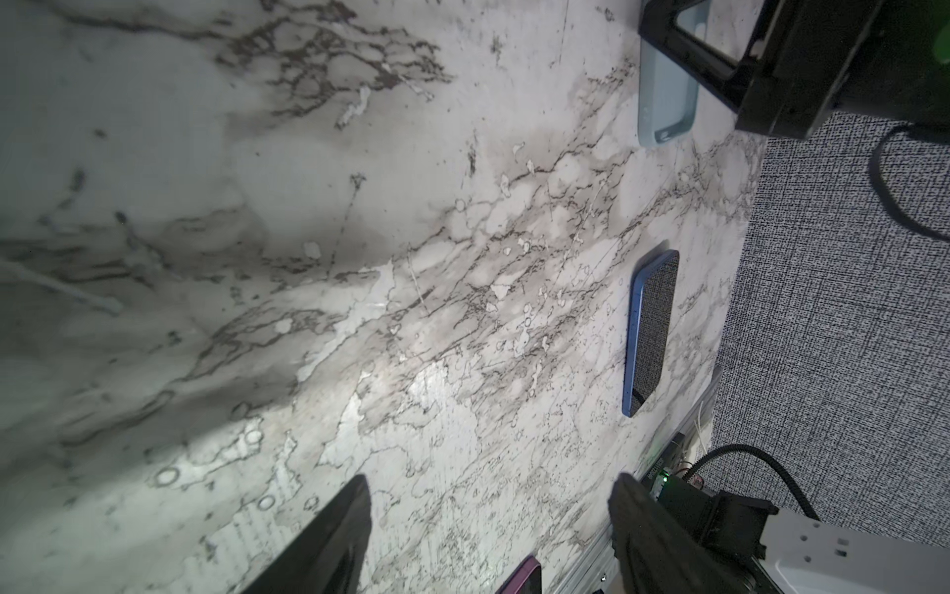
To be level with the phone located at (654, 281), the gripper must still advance 192 millimeters.
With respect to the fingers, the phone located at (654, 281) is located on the right.
